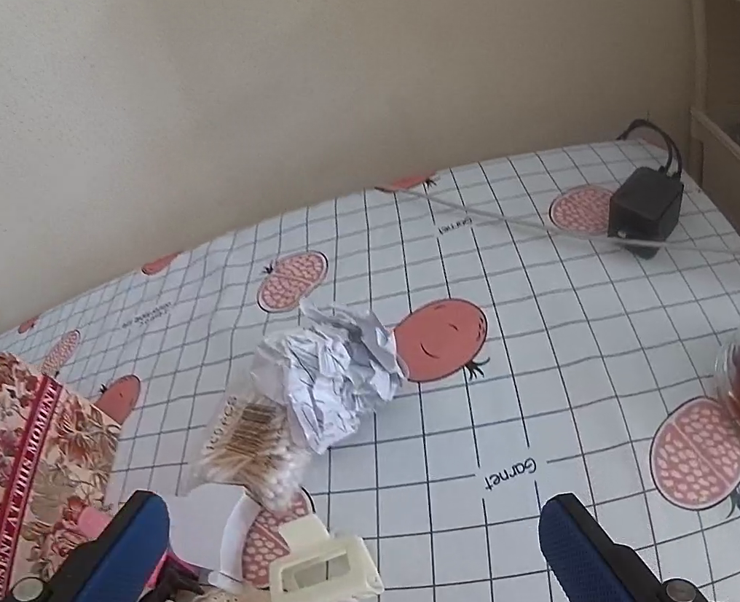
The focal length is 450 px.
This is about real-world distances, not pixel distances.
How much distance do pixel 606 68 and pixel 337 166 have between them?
0.322 metres

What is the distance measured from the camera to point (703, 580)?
14.1 centimetres

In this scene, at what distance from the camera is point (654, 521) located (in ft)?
0.567

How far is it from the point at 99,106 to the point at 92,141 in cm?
4.8

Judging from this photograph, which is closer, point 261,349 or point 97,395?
point 261,349

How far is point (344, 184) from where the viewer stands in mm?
505

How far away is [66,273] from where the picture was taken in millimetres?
574

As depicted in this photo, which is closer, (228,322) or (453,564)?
(453,564)

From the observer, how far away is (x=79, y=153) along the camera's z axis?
0.443 metres

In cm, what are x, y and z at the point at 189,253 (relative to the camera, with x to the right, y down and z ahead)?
(-19.9, -5.7, 47.1)

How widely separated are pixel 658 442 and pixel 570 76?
1.234ft

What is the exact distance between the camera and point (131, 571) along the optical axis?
76 millimetres

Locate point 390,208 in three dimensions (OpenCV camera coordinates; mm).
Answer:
(19, -86, 406)

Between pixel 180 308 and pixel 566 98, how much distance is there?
1.491 ft

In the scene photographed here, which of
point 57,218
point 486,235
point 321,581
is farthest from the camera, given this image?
point 57,218

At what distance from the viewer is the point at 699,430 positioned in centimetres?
19.3

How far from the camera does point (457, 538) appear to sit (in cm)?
20.2

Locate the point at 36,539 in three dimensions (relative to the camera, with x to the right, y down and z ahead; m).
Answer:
(-0.223, 0.150, 0.205)

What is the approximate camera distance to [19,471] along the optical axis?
0.706ft

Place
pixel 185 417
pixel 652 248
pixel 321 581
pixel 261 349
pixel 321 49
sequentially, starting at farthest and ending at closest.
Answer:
pixel 321 49, pixel 185 417, pixel 652 248, pixel 261 349, pixel 321 581

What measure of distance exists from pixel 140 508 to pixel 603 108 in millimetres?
532

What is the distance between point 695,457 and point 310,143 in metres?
0.447

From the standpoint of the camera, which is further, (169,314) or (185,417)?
(169,314)
